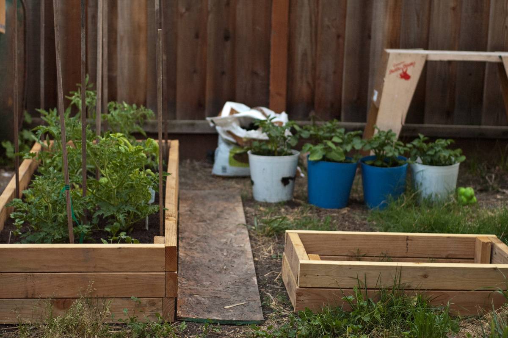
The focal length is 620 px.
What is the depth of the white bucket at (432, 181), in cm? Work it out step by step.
Edge pixels: (411, 168), (459, 168)
Actual size ≈ 31.2 cm
Apparent size = 459 - 411 = 48 px
Distance from the camera = focal length * actual size / apparent size = 620 * 31.2 / 48 = 403.0 cm
